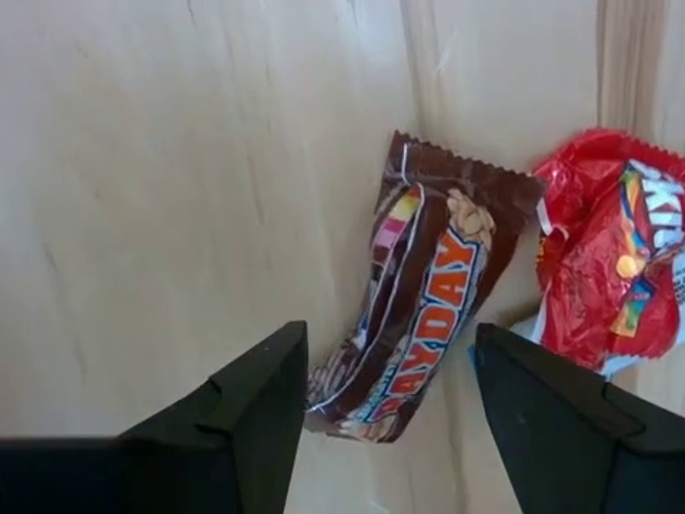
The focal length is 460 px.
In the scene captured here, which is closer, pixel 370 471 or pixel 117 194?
pixel 117 194

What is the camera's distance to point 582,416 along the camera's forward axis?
0.06 meters

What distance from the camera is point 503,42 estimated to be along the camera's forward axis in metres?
0.13

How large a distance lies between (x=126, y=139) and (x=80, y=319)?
5.4cm

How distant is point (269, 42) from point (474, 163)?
6.3 cm

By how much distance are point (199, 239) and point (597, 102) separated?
124 mm

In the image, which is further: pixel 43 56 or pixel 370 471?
pixel 370 471

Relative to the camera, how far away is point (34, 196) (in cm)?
12.3

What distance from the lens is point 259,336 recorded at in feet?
0.47

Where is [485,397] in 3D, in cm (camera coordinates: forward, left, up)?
(9.9, -3.1, -3.0)

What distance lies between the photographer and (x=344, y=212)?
13.6 cm

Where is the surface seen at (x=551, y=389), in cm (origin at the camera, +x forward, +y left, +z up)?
(7.2, -3.3, -2.1)

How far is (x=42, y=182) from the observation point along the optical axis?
122 mm

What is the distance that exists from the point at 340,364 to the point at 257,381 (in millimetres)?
58

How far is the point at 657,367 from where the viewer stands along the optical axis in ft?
0.56

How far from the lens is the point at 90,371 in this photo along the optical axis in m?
0.14

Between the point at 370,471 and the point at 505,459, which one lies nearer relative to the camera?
the point at 505,459

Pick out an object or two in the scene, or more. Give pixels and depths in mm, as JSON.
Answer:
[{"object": "red packet", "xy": [612, 257], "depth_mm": 121}, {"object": "brown bar wrapper", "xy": [420, 309], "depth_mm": 118}]
